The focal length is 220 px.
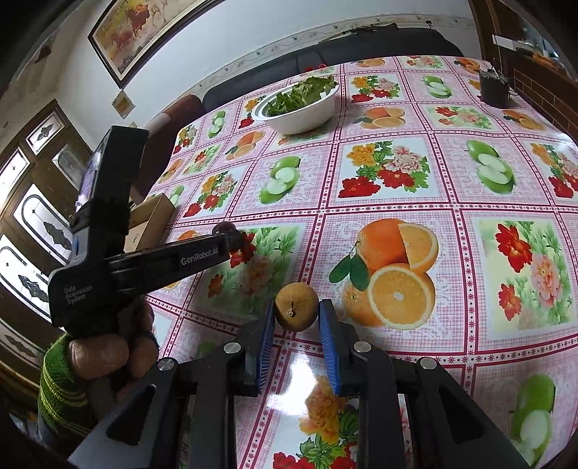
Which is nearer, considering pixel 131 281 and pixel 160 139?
pixel 131 281

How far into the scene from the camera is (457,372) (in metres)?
0.089

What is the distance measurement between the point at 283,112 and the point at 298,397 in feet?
1.136

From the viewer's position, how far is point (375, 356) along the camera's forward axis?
0.069m

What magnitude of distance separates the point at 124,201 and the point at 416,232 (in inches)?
7.68

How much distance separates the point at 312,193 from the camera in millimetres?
223

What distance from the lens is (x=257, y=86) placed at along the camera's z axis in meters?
1.174

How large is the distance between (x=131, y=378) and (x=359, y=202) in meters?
0.222

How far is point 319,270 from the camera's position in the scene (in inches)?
6.69

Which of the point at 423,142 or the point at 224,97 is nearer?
the point at 423,142

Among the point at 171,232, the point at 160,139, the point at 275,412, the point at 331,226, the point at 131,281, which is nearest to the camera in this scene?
the point at 131,281

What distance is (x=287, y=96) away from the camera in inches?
12.13

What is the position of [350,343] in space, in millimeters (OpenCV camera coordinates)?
(22, 37, 80)

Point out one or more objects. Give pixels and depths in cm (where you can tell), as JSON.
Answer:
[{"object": "round brown fruit", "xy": [296, 311], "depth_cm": 11.1}, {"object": "green striped sleeve", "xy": [62, 389]}]

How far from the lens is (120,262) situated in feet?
0.262

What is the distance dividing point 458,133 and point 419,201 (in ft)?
0.448

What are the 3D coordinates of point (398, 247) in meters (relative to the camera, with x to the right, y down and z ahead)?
(0.077, -0.001, 0.153)

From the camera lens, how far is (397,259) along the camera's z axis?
0.485 feet
